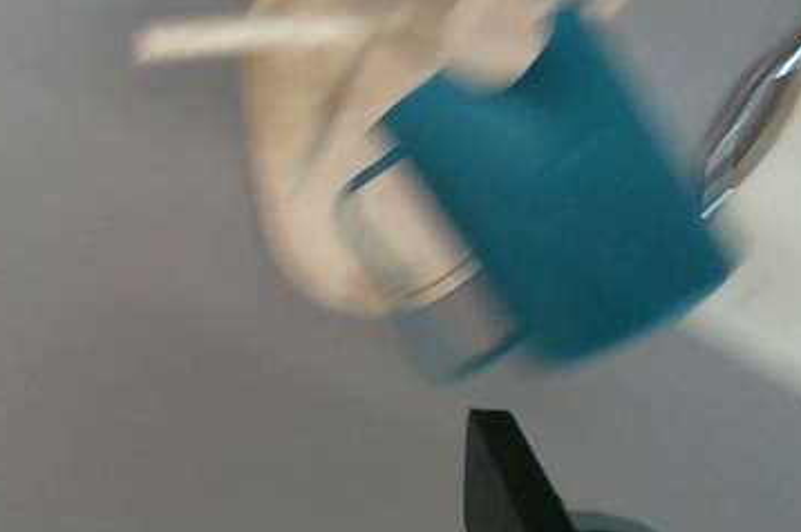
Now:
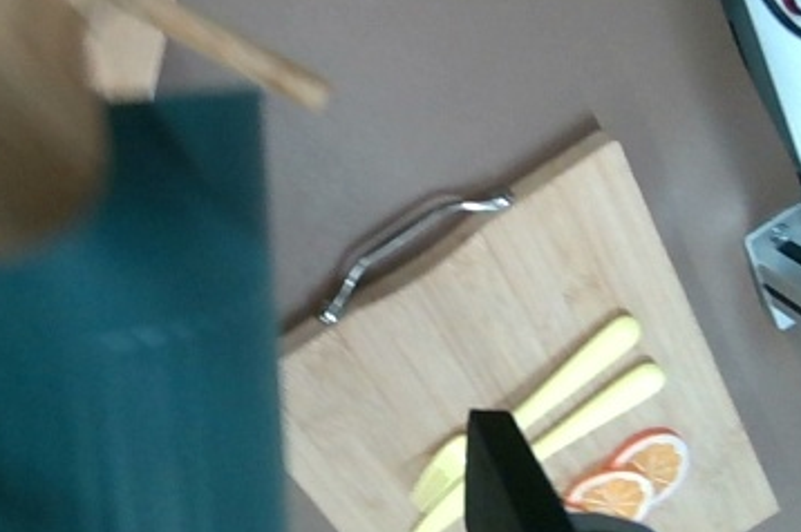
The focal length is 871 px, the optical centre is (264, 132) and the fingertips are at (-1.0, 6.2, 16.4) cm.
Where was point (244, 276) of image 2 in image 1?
[619, 105]
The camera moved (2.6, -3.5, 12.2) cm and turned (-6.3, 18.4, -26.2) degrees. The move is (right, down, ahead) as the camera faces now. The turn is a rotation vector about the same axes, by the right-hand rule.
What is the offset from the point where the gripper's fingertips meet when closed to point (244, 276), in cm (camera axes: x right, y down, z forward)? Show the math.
Match in image 1: (619, 105)
Lens distortion: small
With the camera's turn undone = (619, 105) rotated by (6.3, -18.4, 26.2) degrees = (329, 105)
Disparity in y = 105 - 276 = -171 px
Pixels from centre = 105 - 132 = -27 px
Depth = (focal length · move down - pixels from centre · move ahead) / disparity = (871 · (-3.5) - (-27) · 12.2) / (-171) = (-3048.5 - (-329.4)) / (-171) = -2719.1 / (-171) = 15.9 cm
Right of the camera = (x - centre x) · depth / focal length = (244 - 264) · 15.9 / 871 = -0.4 cm
Down from the camera = (y - centre y) · depth / focal length = (276 - 132) · 15.9 / 871 = 2.6 cm
Offset = (right, down, depth) - fingertips = (-0.4, 2.6, 15.9) - (-1.0, 6.2, 16.4) = (0.6, -3.6, -0.5) cm
Between the fingers? no
